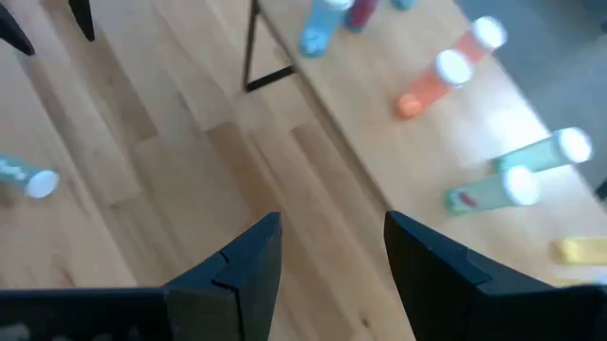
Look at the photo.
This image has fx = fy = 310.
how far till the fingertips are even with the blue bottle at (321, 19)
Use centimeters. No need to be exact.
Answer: 15 centimeters
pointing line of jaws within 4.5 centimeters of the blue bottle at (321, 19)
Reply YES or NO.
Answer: NO
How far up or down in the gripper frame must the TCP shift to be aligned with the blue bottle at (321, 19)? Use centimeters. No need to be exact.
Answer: 8 centimeters up
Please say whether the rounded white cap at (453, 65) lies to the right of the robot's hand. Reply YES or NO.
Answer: YES
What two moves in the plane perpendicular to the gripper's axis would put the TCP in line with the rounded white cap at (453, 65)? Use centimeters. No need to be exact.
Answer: 9 centimeters right and 5 centimeters up
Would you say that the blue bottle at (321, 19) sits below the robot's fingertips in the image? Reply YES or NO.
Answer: NO
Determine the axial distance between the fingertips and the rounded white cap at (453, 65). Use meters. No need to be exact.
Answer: 0.12 meters
